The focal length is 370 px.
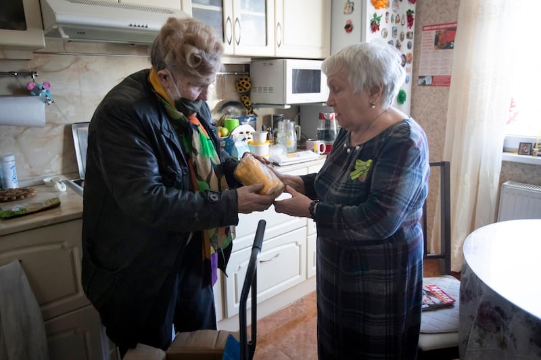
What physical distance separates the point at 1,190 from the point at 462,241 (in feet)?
8.91

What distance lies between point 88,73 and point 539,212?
266 cm

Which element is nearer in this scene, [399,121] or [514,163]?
[399,121]

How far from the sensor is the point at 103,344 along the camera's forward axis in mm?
1629

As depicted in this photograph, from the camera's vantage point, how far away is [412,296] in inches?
45.8

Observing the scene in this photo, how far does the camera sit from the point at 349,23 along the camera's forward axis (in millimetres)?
2451

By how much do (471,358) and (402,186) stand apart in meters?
0.61

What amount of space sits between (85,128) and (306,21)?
1486 mm

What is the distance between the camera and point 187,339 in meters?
1.09

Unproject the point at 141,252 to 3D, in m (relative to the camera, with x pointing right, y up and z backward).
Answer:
(-0.38, -0.21, -1.11)

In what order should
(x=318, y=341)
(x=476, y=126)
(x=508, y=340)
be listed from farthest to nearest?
(x=476, y=126) > (x=318, y=341) > (x=508, y=340)

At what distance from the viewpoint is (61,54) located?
6.00 feet

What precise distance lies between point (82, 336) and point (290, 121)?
172 cm

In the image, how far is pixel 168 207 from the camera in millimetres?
1015

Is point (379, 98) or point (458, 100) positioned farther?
point (458, 100)

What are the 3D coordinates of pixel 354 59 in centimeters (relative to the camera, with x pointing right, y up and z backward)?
(24, 34, -105)

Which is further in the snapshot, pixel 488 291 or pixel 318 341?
pixel 318 341

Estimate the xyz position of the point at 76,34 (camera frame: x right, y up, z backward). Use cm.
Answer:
(-84, 63, -162)

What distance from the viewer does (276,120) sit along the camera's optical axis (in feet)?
8.83

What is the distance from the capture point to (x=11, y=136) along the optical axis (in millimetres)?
1768

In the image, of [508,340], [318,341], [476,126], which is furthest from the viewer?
[476,126]

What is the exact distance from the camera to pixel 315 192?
142cm

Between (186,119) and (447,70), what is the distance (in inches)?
87.3
